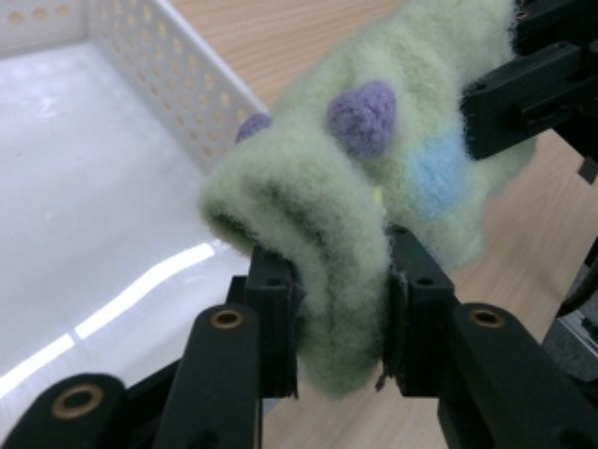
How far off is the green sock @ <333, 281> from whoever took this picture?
8.5cm
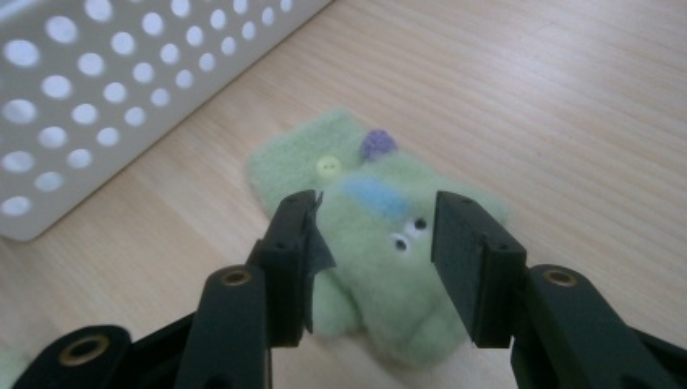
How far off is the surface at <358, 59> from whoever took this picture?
20.9cm
